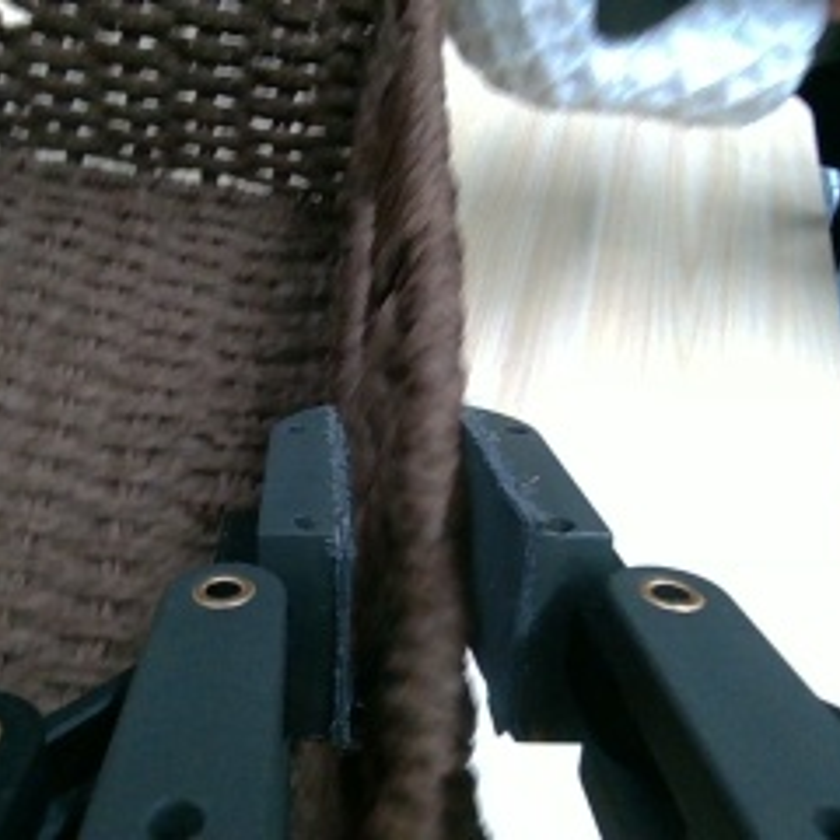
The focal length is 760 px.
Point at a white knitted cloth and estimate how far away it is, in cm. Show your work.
Pixel: (712, 68)
Opposite edges: (467, 61), (806, 61)
Span in pixels = 806 − 467 = 339 px
Real span ≈ 9.4 cm
Depth = focal length × real span / span in pixels = 760 × 9.4 / 339 = 21.1 cm
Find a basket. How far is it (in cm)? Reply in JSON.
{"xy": [8, 239], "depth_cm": 26.5}
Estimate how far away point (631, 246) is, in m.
0.327
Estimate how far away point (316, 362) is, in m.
0.245
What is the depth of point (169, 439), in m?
0.228
